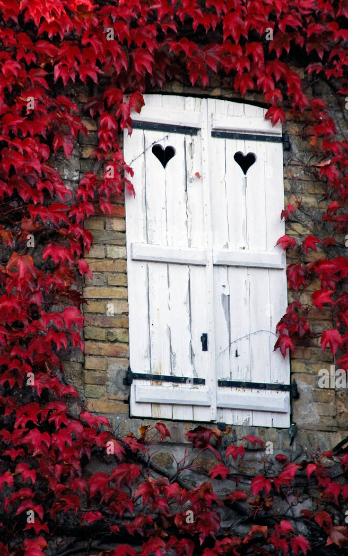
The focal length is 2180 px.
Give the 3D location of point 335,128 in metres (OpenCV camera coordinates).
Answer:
(1.02, -0.95, 13.78)

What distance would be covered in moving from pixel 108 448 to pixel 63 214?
4.76ft

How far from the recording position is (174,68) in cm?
1335

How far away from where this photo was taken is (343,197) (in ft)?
44.1

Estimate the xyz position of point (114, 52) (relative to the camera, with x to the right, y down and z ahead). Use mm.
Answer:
(-352, -1342, 12949)

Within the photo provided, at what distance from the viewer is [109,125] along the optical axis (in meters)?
12.8

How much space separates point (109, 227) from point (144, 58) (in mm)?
1088

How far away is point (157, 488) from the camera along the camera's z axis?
11.7m

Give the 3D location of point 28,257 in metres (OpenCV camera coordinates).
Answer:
(-0.80, -0.11, 11.96)

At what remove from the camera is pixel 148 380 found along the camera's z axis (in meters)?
12.3

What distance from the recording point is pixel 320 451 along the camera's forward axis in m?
12.6

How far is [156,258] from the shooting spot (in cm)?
1269

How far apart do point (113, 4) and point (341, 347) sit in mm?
2527

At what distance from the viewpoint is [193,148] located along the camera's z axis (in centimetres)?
1320

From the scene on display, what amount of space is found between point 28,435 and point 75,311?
85 centimetres

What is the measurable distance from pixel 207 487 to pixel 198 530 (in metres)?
0.25

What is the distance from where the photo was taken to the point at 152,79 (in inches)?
521

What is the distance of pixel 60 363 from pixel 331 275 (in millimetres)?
2009
